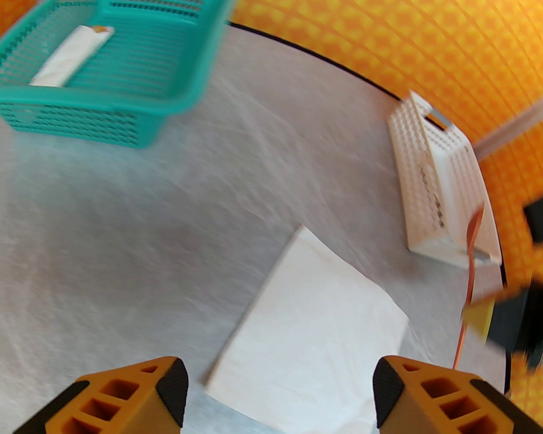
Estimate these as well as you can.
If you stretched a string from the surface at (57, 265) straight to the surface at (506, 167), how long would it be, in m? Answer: 0.994 m
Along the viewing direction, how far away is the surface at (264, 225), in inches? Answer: 11.7 in
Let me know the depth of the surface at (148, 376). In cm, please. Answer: 6.8 cm
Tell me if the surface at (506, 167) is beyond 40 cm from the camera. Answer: yes
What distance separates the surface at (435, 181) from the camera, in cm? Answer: 34.2 cm
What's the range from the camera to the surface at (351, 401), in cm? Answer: 25.5 cm
